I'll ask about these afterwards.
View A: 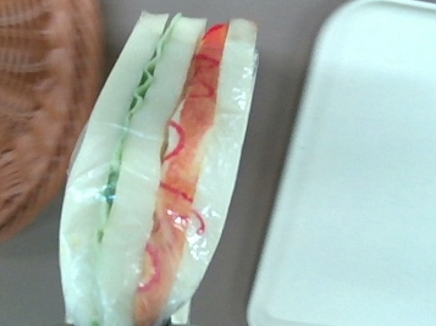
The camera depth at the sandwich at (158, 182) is 12.8 centimeters.
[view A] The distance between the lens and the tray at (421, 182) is 34.6 centimeters.
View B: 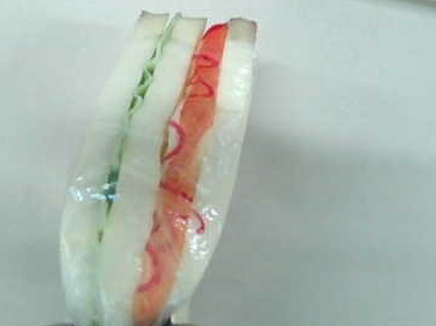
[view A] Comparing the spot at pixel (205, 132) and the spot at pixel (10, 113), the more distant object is the spot at pixel (10, 113).
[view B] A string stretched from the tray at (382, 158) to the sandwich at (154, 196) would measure 18.2 centimeters.
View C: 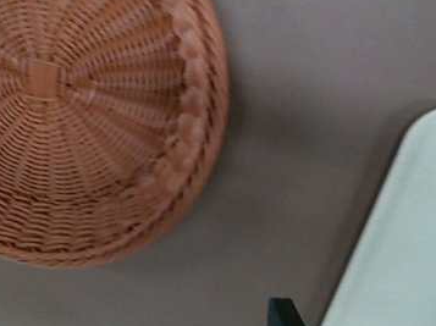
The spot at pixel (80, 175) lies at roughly 38.9 centimeters from the camera.
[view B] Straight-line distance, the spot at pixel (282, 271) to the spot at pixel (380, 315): 6.7 centimeters.
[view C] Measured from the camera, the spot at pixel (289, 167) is 38.1 centimeters away.
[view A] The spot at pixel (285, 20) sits 29.8 centimeters from the camera.
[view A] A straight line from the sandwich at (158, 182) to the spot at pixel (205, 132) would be 2.1 centimeters long.
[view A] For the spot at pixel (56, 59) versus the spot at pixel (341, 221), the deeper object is the spot at pixel (341, 221).
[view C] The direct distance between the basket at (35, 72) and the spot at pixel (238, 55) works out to 16.0 centimeters.
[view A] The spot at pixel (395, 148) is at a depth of 33.5 centimeters.
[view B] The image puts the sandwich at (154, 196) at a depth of 12.7 centimeters.
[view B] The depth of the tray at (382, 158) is 27.3 centimeters.
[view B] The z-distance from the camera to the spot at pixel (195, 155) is 13.4 centimeters.
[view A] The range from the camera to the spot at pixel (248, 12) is 29.5 centimeters.
